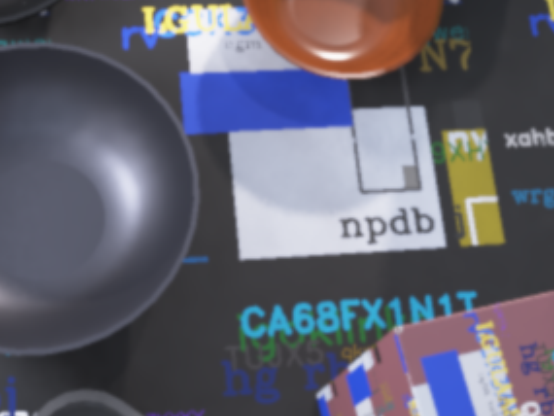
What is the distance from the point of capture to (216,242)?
0.661m

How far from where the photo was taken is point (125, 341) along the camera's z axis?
24.99 inches

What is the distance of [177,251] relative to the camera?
603 millimetres

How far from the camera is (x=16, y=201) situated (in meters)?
0.648

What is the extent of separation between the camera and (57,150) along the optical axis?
660 mm
